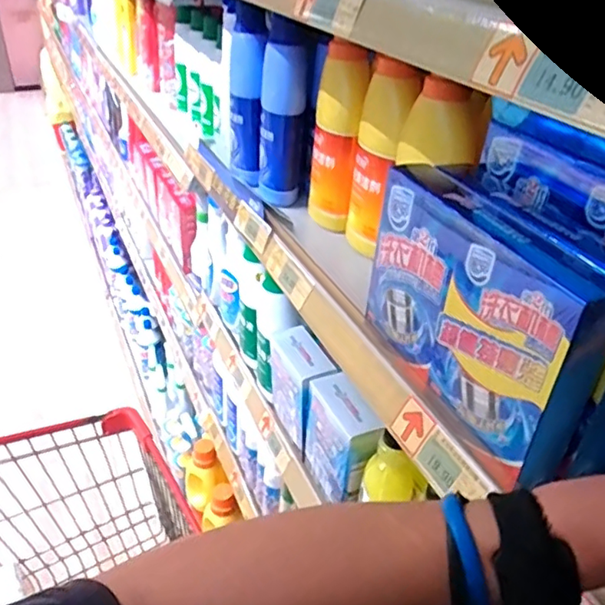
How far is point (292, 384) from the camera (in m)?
0.80
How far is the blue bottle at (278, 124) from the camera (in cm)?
78.0
